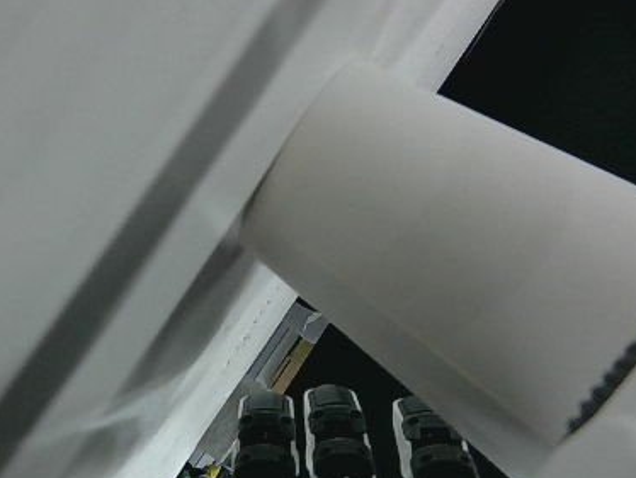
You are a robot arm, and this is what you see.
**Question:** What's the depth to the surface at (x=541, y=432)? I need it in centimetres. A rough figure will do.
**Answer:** 12

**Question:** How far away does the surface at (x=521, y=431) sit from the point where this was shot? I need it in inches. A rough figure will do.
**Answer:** 5

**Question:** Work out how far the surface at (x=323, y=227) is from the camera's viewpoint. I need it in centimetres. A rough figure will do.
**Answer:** 15

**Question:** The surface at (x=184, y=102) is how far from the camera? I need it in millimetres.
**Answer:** 96

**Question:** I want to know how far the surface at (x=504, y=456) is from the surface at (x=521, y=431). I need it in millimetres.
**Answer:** 10

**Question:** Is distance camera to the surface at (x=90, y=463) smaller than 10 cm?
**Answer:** no

